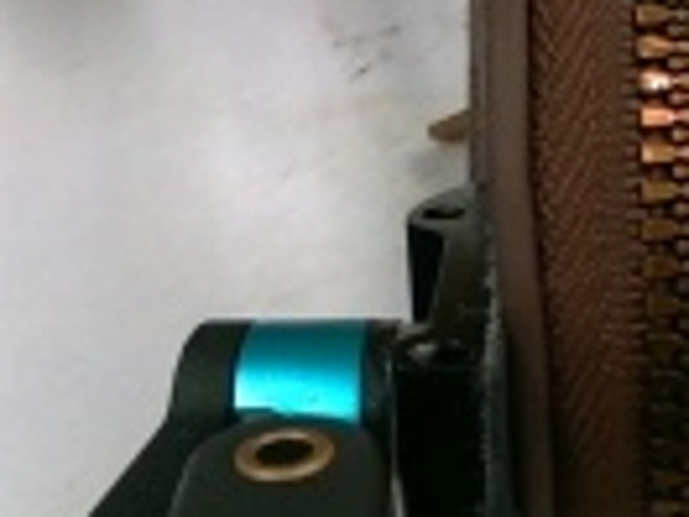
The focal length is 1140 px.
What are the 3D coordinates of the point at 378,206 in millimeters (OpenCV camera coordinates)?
(7, -9, 205)

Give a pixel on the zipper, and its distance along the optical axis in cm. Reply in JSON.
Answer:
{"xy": [660, 28], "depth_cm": 8.5}

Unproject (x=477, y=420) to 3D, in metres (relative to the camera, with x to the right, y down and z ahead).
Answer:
(0.010, 0.012, 0.082)

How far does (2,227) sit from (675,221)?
6.47 inches

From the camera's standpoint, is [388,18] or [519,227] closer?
[519,227]

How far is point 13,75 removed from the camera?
257mm

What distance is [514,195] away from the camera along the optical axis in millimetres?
89

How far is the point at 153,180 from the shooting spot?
223mm

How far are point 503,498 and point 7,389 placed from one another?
125mm

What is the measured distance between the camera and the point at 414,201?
0.204 m

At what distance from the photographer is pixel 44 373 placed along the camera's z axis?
0.641 feet

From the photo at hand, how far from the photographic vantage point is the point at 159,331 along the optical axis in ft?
0.644

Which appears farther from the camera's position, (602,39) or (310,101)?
(310,101)

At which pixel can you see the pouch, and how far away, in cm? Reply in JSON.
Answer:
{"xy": [660, 107], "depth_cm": 8.4}

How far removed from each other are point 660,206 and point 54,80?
0.625ft

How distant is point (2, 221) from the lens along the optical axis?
225 millimetres

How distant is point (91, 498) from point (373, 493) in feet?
0.372

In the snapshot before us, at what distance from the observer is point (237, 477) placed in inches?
2.94

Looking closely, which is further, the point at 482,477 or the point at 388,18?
the point at 388,18
